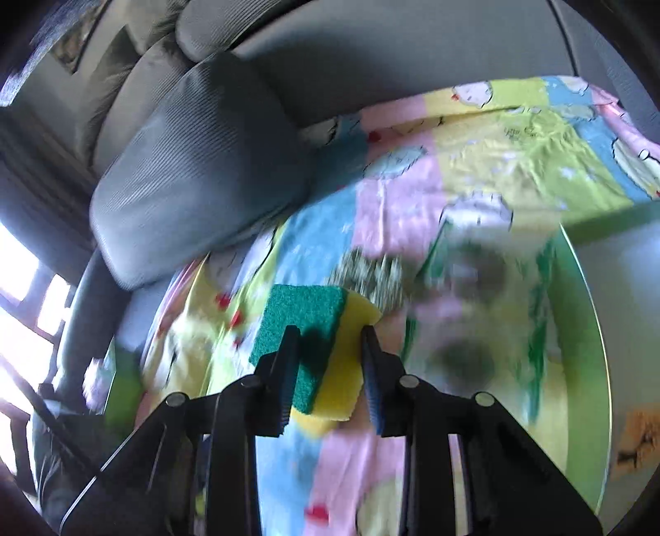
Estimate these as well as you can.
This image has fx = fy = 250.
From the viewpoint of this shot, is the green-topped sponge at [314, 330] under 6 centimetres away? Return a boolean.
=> False
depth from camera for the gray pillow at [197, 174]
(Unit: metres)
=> 0.331 metres.
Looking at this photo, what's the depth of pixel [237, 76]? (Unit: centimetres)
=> 30.5 centimetres.
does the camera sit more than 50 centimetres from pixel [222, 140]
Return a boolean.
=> False
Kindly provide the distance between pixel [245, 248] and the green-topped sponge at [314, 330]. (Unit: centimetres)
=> 37.2 centimetres.
